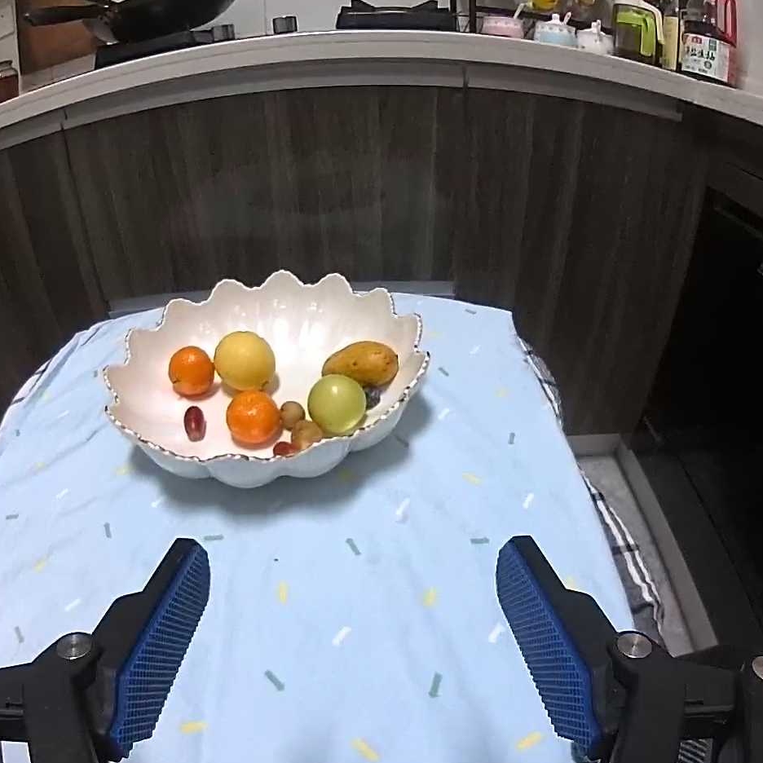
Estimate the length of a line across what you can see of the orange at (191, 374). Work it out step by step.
Actual size ≈ 4.8 cm
Edges: (191, 346), (191, 396)
Size in pixels = 396 - 346 = 50 px
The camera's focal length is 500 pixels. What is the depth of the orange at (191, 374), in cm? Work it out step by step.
Distance = focal length × actual size / size in pixels = 500 × 4.8 / 50 = 48.0 cm
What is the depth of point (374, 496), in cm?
37.9
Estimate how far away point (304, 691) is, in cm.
26.0
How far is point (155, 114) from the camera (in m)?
0.585
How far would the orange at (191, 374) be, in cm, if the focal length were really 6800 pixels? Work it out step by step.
Distance = focal length × actual size / size in pixels = 6800 × 4.8 / 50 = 652.8 cm
